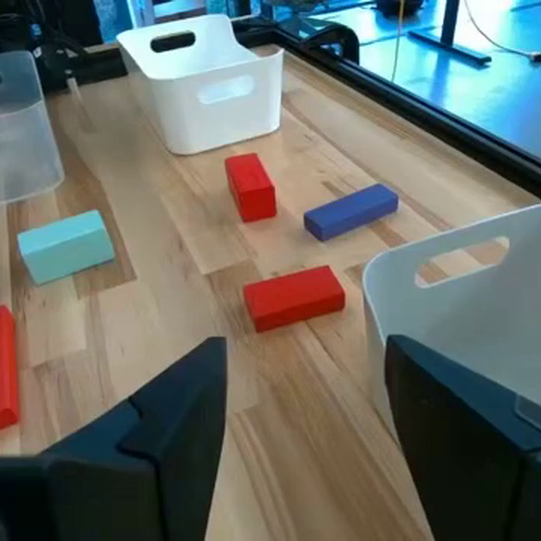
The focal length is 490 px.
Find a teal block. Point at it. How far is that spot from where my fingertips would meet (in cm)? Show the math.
Where the fingertips would meet: at (314, 355), depth: about 10.9 cm
Teal block: at (65, 247), depth: about 35.0 cm
Ahead = object depth - fingertip depth = 35.0 - 10.9 = 24.1 cm
Right of the fingertips: about -15.6 cm
Down from the fingertips: about -3.7 cm
Distance = sqrt(ahead^2 + right^2 + down^2) = sqrt(24.1^2 + (-15.6)^2 + (-3.7)^2) = 28.9 cm
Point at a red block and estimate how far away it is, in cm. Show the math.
Position in the image: (302, 295)
Edge pixels: (249, 309), (340, 286)
Span in pixels = sqrt((340 - 249)^2 + (309 - 286)^2) = 94 px
True span: about 6.1 cm
Depth = focal length * true span / span in pixels = 490 * 6.1 / 94 = 31.8 cm
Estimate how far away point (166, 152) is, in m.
0.505
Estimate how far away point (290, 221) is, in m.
0.398
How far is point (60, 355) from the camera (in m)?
0.305
